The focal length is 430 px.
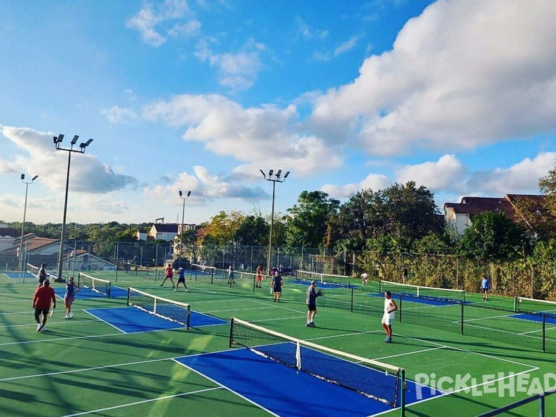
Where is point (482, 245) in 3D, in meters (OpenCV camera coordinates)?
(16.98, 3.10, 35.30)

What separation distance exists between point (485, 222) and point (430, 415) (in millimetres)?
30931

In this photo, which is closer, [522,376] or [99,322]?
[522,376]

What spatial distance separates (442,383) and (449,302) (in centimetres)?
1193

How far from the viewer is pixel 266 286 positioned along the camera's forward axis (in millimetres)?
31951

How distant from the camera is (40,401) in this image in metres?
8.81

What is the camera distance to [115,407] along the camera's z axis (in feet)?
28.2

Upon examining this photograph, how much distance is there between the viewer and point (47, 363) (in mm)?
11403

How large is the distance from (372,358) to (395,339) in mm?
2903

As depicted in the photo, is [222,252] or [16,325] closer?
[16,325]

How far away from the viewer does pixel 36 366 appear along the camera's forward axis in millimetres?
11149

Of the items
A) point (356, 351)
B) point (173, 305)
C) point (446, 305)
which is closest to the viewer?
point (356, 351)

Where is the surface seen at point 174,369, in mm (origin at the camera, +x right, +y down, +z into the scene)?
(-2651, 4118, 11100)

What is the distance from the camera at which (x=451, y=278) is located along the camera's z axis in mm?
36916

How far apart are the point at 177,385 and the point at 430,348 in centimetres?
831

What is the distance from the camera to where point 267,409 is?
339 inches

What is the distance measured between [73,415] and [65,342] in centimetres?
627

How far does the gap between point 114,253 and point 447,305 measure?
98.0 feet

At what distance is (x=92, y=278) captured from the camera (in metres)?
25.9

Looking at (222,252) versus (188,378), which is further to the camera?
(222,252)

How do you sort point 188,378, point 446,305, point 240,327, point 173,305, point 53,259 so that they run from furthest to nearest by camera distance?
point 53,259, point 446,305, point 173,305, point 240,327, point 188,378

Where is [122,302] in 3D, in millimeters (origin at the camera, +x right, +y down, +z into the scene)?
(-7998, 4839, 22347)

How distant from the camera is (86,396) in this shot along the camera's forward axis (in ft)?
30.0
